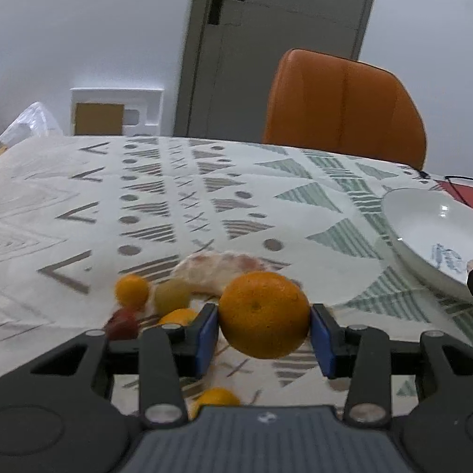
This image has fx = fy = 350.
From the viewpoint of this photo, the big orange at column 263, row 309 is 13.8 centimeters away.
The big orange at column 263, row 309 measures 3.8 centimeters across.
